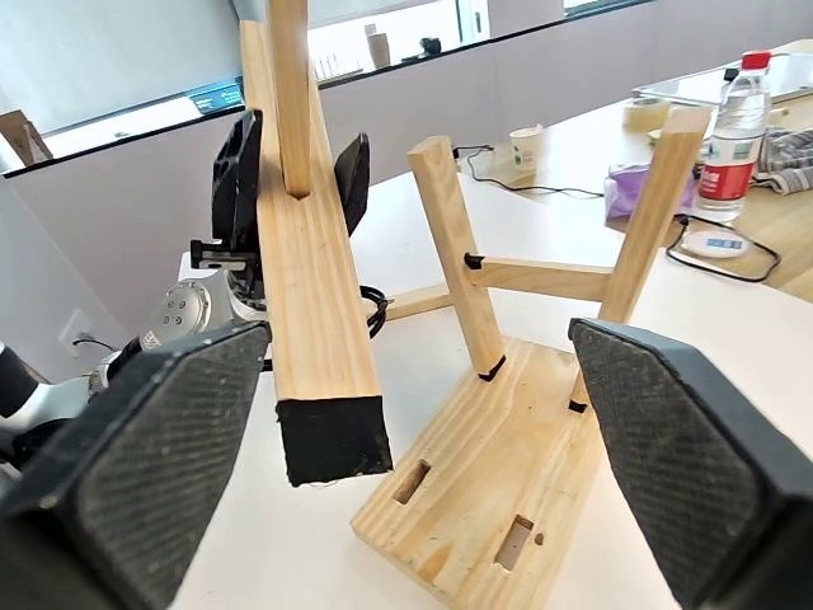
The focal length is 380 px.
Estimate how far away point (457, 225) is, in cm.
32.1
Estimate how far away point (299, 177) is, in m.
0.18
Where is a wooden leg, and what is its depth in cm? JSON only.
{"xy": [433, 165], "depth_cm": 29.0}
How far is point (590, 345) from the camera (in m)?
0.09
